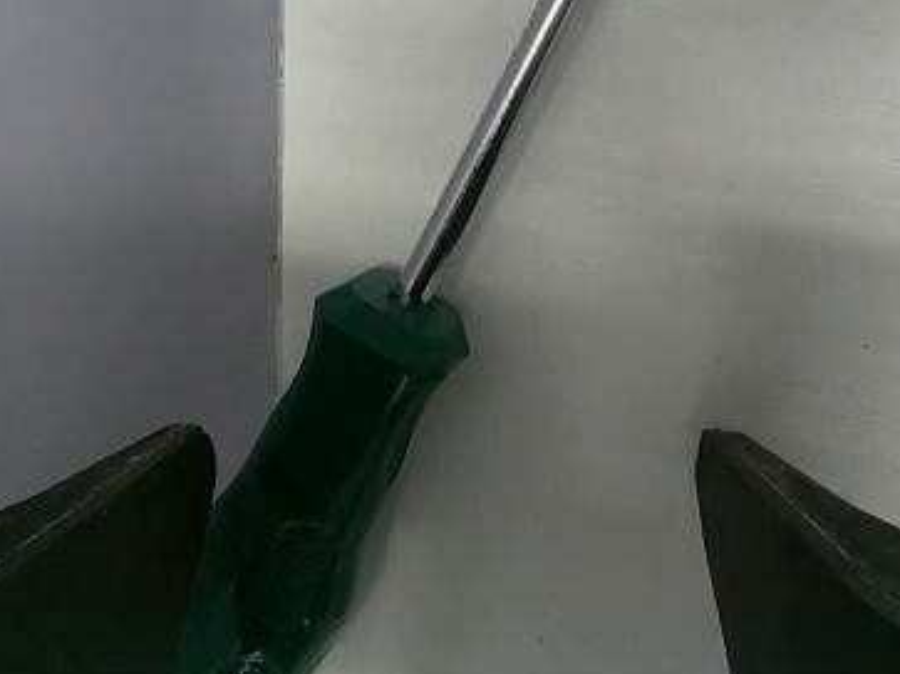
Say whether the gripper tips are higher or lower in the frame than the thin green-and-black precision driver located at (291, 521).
The gripper tips are higher in the frame.

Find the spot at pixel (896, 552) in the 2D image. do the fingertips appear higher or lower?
In the 2D image, the fingertips appear higher than the spot at pixel (896, 552).

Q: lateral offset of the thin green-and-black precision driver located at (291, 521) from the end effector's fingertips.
Something like 25 mm to the left.

